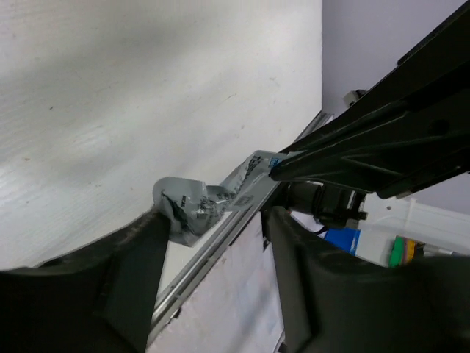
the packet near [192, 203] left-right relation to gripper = left
